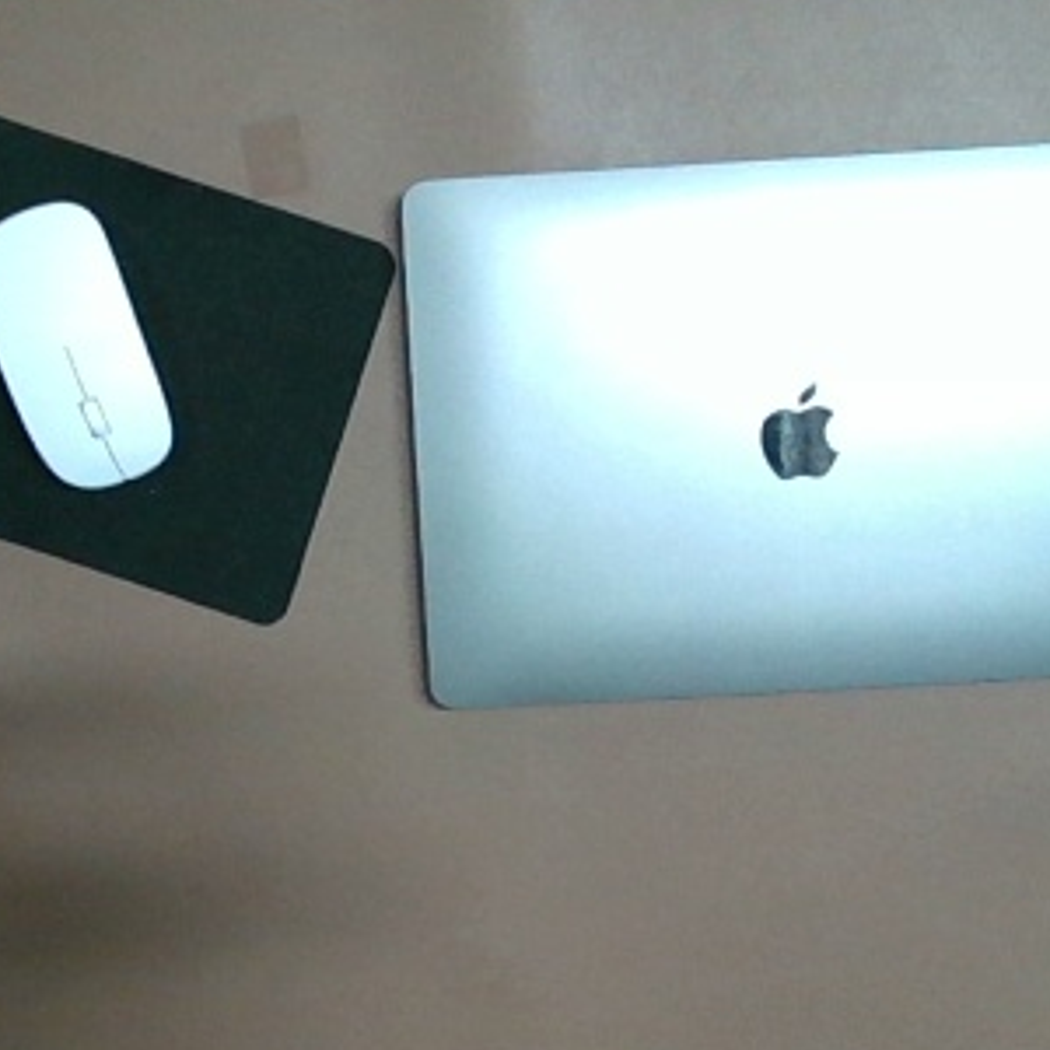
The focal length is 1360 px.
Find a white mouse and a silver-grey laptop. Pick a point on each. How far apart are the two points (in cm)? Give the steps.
White mouse: pixel (43, 271), depth: about 52.6 cm
Silver-grey laptop: pixel (799, 425), depth: about 54.0 cm
Difference in the image plane: about 30.3 cm
Depth difference = 54.0 - 52.6 = 1.4 cm
Straight-line distance = sqrt(difference in the image plane^2 + depth difference^2) = sqrt(30.3^2 + 1.4^2) = 30.3 cm
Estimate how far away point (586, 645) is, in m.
0.557
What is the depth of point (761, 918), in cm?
57.9
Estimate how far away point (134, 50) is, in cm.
53.0
